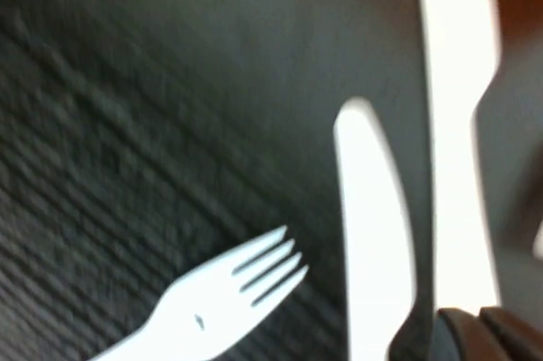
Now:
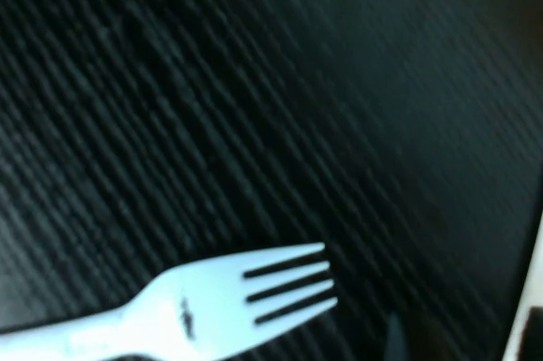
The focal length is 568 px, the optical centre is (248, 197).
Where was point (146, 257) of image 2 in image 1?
[148, 284]
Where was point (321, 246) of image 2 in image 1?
[285, 228]
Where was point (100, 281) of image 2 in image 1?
[117, 314]
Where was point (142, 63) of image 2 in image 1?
[99, 128]
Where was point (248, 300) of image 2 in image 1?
[242, 289]
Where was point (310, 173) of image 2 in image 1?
[259, 176]
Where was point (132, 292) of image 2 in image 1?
[145, 316]
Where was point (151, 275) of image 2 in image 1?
[157, 296]
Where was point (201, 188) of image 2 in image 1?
[177, 213]
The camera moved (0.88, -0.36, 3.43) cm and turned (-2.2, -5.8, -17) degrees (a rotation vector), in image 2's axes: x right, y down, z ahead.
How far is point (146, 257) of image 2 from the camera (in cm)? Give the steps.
Same point in image 1: (148, 284)
Lens distortion: small
Corrected for the turn = (148, 284) rotated by (2.2, 5.8, 17) degrees = (189, 237)
Shift in x = 189 - 146 = 43 px
Pixels from centre = 189 - 248 = -59 px
Depth = (focal length · move right - pixels from centre · move ahead) / shift = (568 · 0.88 - (-59) · 3.43) / 43 = (499.84 - (-202.37)) / 43 = 702.21 / 43 = 16.3 cm
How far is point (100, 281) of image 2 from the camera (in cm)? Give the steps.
Same point in image 1: (117, 314)
Lens distortion: small
Corrected for the turn = (117, 314) rotated by (2.2, 5.8, 17) degrees = (152, 256)
Shift in x = 152 - 100 = 52 px
Pixels from centre = 152 - 248 = -96 px
Depth = (focal length · move right - pixels from centre · move ahead) / shift = (568 · 0.88 - (-96) · 3.43) / 52 = (499.84 - (-329.28)) / 52 = 829.12 / 52 = 15.9 cm
